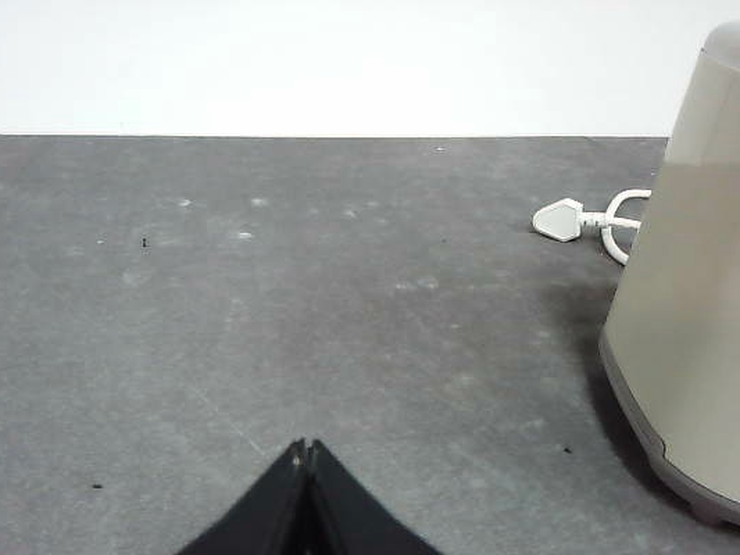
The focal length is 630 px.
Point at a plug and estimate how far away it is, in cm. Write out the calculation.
Pixel: (556, 221)
Endpoints: (557, 201), (557, 239)
Size in the image = 239 - 201 = 38 px
Real size ≈ 3.0 cm
Depth = focal length * real size / size in the image = 630 * 3.0 / 38 = 49.7 cm
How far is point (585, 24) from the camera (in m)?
0.704
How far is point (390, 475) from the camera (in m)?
0.287
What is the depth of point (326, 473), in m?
0.112
